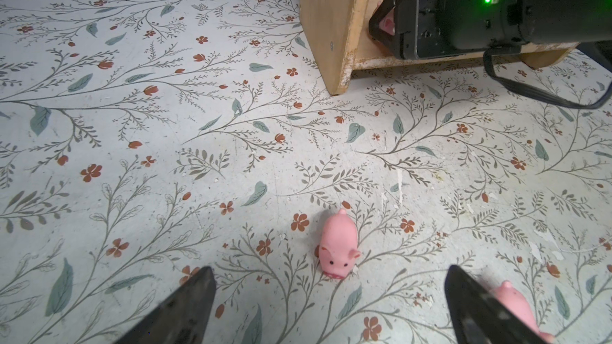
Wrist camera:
How far must you still advance to be level with the pink pig at pixel (339, 253)? Tell me briefly. -> About 66 millimetres along the axis.
Tell me the sideways offset of the pink pig at pixel (339, 253) relative to the end effector. Tell me briefly. -> Should be 9 millimetres to the right.
